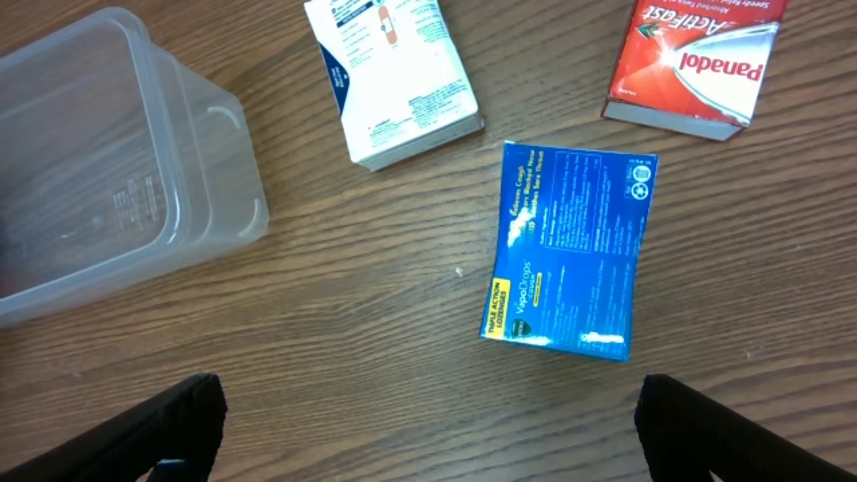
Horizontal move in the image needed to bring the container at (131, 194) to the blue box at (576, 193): right.
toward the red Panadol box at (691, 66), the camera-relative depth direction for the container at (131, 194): closer
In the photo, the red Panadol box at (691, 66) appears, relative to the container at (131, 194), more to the right.
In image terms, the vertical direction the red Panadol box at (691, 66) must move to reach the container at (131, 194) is down.
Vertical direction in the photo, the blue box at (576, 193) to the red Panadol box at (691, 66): up.
